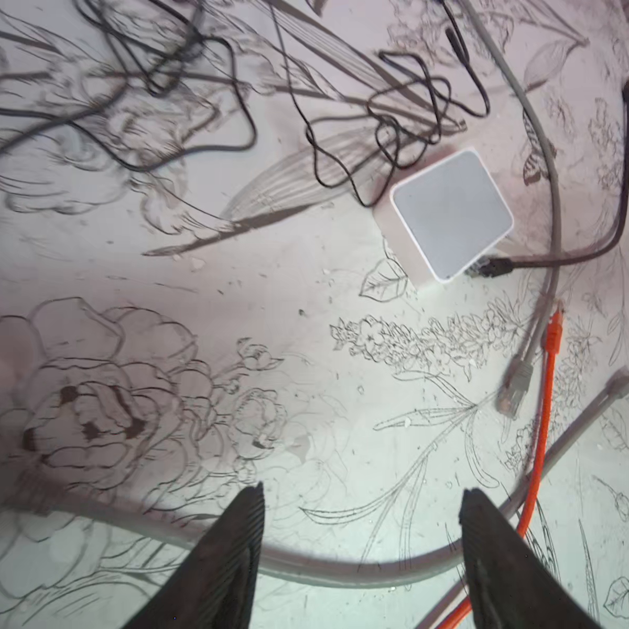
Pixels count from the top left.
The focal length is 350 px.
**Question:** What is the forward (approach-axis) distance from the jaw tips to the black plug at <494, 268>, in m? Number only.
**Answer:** 0.192

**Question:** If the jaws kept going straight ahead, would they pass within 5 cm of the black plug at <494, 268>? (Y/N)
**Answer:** N

